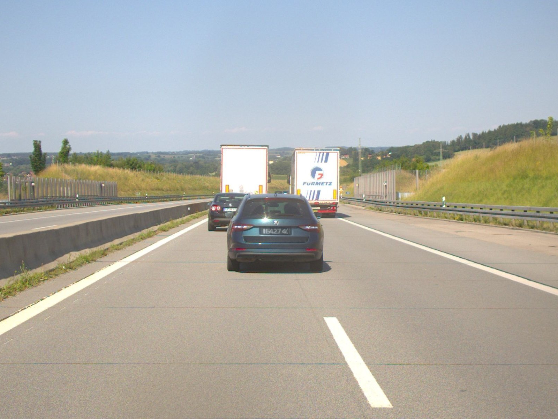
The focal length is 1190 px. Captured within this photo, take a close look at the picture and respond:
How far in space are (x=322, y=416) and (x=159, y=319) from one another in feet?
20.3

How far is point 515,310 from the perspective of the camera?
50.3ft

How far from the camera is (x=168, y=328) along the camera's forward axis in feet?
43.3

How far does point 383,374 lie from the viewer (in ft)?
33.0

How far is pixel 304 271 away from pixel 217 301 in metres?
6.21

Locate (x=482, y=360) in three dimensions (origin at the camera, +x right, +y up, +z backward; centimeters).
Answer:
(183, -135, -1079)

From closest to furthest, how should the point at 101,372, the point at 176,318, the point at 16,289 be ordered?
the point at 101,372, the point at 176,318, the point at 16,289

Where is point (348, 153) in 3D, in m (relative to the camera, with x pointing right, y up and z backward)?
(3.94, 3.13, -67.40)

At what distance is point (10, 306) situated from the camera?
610 inches

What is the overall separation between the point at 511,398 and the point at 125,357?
3743 mm

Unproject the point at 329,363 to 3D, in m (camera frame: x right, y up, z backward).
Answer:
(0.45, -1.36, -10.64)

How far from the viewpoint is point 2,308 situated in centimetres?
1524

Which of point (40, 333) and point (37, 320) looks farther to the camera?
point (37, 320)

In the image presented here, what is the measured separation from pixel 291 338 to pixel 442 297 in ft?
17.9

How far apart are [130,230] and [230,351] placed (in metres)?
23.3

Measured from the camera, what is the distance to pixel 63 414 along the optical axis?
816 cm

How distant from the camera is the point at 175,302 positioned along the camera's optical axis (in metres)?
16.2

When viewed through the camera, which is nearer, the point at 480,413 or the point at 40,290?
the point at 480,413

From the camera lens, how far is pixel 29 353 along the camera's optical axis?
11.1m

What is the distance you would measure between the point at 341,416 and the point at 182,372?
7.18ft

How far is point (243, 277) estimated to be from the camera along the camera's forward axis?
2084cm

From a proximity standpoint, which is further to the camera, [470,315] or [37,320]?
[470,315]

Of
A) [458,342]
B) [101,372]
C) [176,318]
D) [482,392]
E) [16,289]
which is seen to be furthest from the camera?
[16,289]
